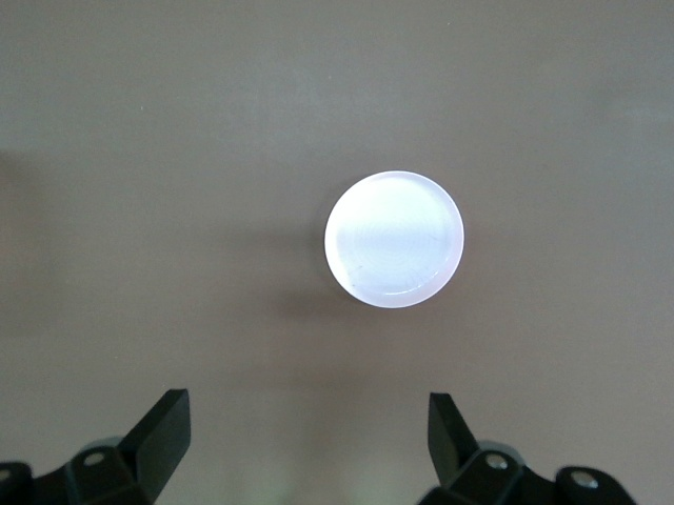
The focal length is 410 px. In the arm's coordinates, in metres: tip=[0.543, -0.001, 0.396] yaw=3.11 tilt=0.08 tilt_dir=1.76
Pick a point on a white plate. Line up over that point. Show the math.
White plate: pixel (394, 230)
Going straight down, the gripper lands at: (323, 245)
Gap right in the picture ≈ 0.096 m
Gap up in the picture ≈ 0.016 m
Picture right, in the arm's axes = (cos(yaw), sin(yaw)) = (cos(3.11), sin(3.11)) = (-1.000, 0.032)
Picture up, in the arm's axes = (-sin(yaw), cos(yaw)) = (-0.032, -1.000)
Move = gap right × picture right + gap up × picture up = 0.096 × (-1.000, 0.032) + 0.016 × (-0.032, -1.000) = (-0.097, -0.013) m
Target = tip + move = (0.543, -0.001) + (-0.097, -0.013) = (0.446, -0.014) m
Length of the move = √((-0.097)² + (-0.013)²) = 0.098 m
Lined up already (within 0.02 m)? 0.098 ≥ 0.02, so no
